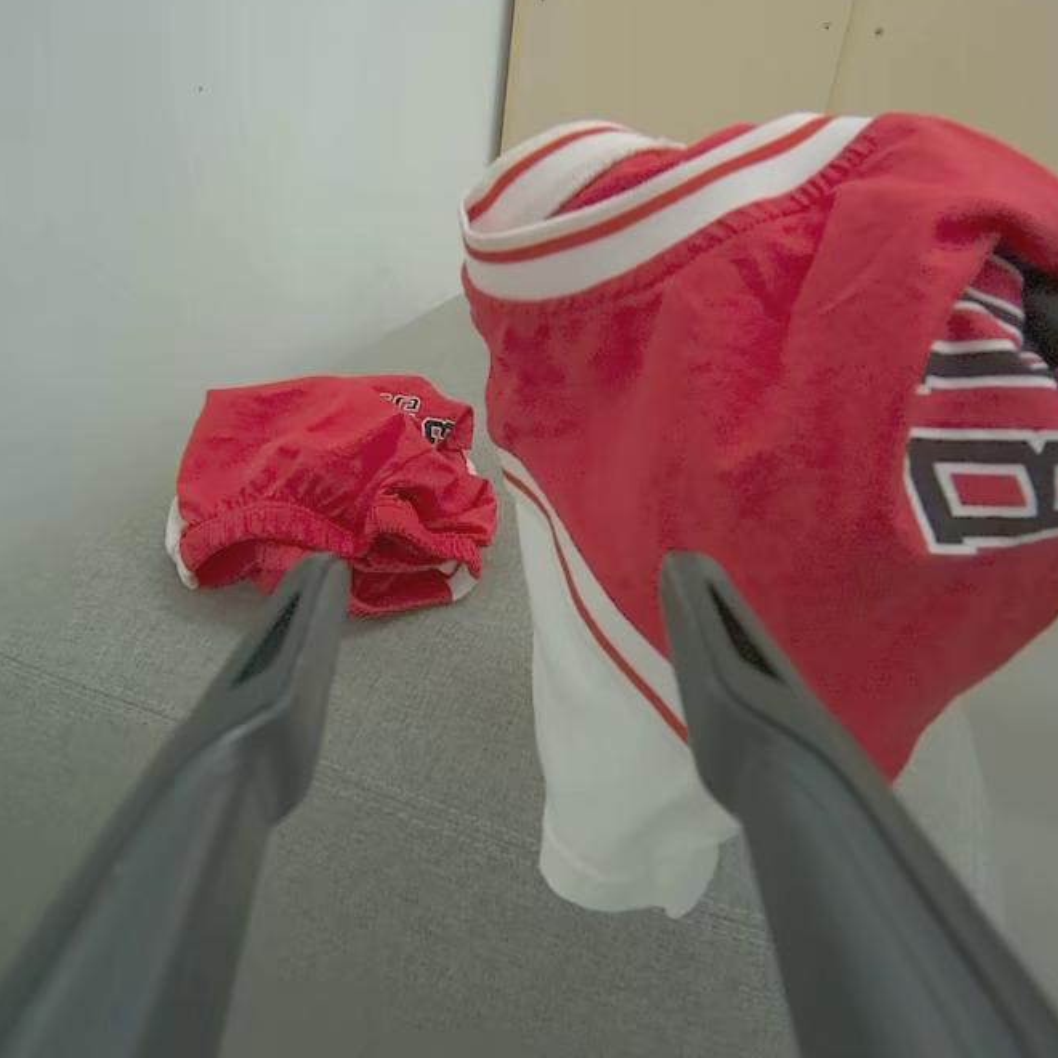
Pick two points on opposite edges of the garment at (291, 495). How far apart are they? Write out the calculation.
Physical size ≈ 15.8 cm
Edge pixels: (177, 495), (492, 495)
Apparent size = 492 − 177 = 315 px
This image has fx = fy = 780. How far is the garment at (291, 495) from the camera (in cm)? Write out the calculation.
Distance = focal length × physical size ÷ apparent size = 780 × 15.8 ÷ 315 = 39.1 cm
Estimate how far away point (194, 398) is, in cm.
86.4
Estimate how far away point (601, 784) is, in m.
0.217
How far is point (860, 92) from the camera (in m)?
1.159
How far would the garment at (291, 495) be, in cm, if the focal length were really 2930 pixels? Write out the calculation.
Distance = focal length × physical size ÷ apparent size = 2930 × 15.8 ÷ 315 = 147.0 cm
